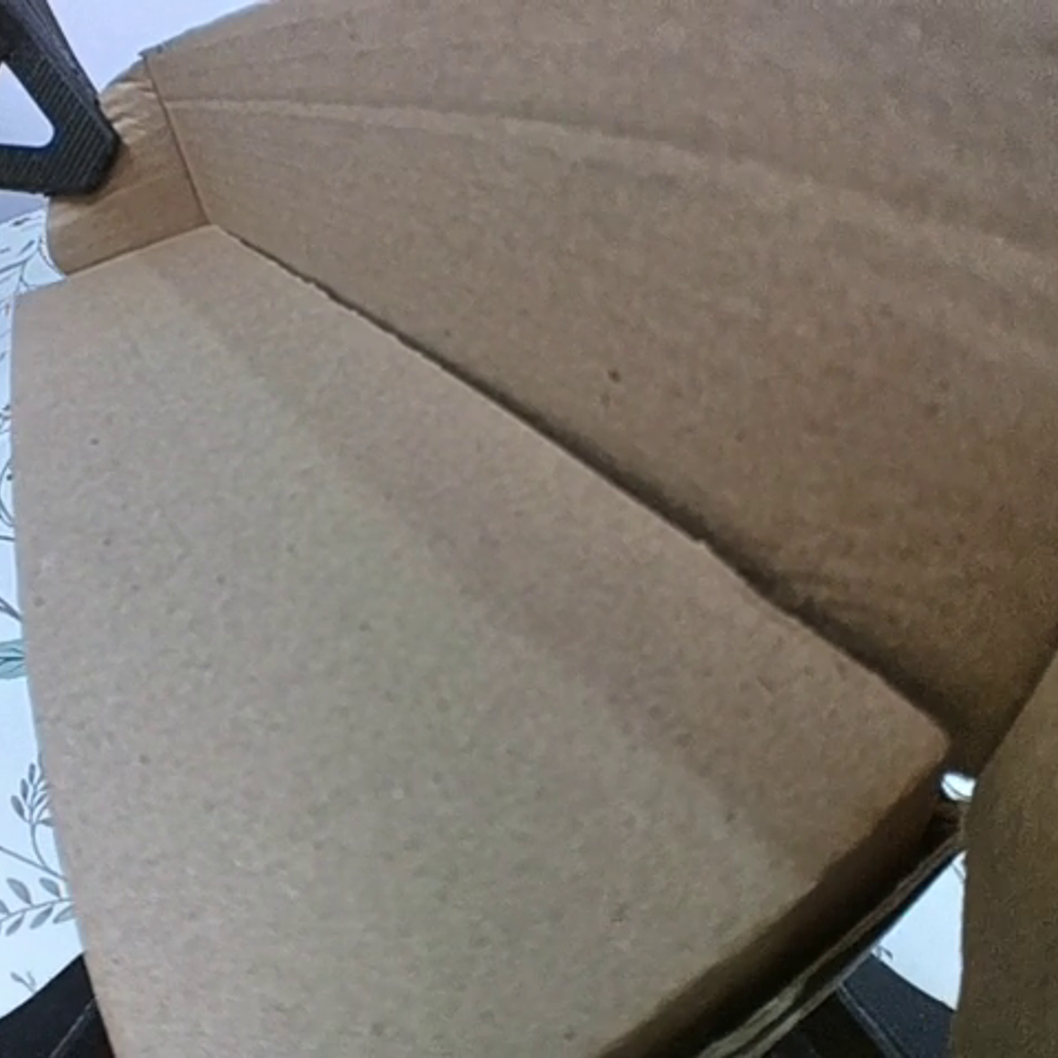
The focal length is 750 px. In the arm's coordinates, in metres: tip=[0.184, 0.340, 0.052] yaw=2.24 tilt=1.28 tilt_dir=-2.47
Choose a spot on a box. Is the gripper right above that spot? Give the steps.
Box: at (543, 629)
Going straight down, the gripper lands at: (463, 912)
Offset right in the image ≈ 0.008 m
Offset up in the image ≈ 0.005 m
Image right, in the arm's axes = (cos(yaw), sin(yaw)) = (cos(2.24), sin(2.24)) = (-0.620, 0.784)
Image up, in the arm's axes = (-sin(yaw), cos(yaw)) = (-0.784, -0.620)
Move = offset right × image right + offset up × image up = 0.008 × (-0.620, 0.784) + 0.005 × (-0.784, -0.620) = (-0.009, 0.003) m
Goal = tip + move = (0.184, 0.340) + (-0.009, 0.003) = (0.175, 0.343) m
Length of the move = √((-0.009)² + 0.003²) = 0.009 m
Lined up (within 0.02 m)? 0.009 < 0.02, so yes
